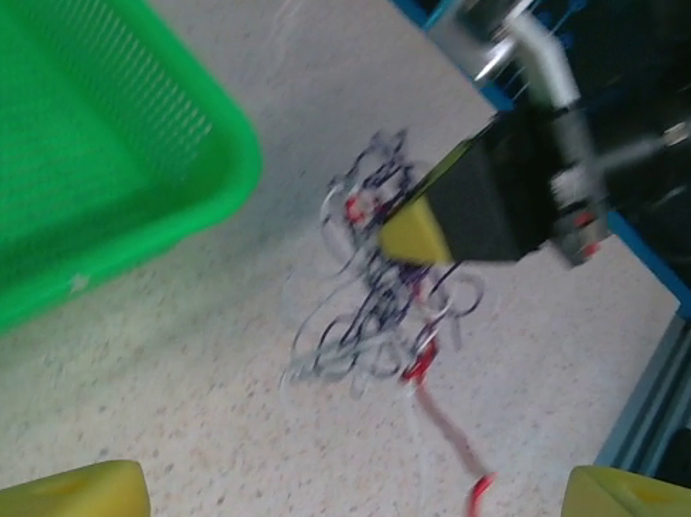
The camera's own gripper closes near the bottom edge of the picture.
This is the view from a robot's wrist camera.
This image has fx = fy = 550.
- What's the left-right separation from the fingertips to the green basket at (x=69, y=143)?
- left: 21.2 centimeters
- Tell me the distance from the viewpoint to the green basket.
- 40.2 centimeters
